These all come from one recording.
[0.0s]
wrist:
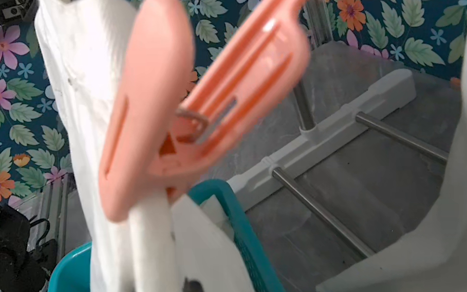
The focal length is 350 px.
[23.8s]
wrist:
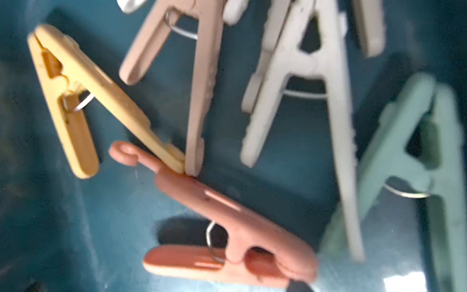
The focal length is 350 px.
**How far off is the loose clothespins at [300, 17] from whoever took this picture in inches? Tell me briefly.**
Somewhere near 4.2 inches.

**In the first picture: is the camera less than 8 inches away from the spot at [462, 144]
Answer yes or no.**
no

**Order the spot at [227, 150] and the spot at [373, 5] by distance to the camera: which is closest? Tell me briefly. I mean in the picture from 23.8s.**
The spot at [373, 5].

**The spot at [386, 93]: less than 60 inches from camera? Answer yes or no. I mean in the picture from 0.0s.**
yes

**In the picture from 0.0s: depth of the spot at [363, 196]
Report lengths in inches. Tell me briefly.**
The camera is 20.9 inches from the spot at [363, 196].

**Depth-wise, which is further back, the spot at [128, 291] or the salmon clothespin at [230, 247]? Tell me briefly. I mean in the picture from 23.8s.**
The spot at [128, 291] is the more distant one.

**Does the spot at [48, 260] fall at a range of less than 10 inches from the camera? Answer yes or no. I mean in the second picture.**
yes

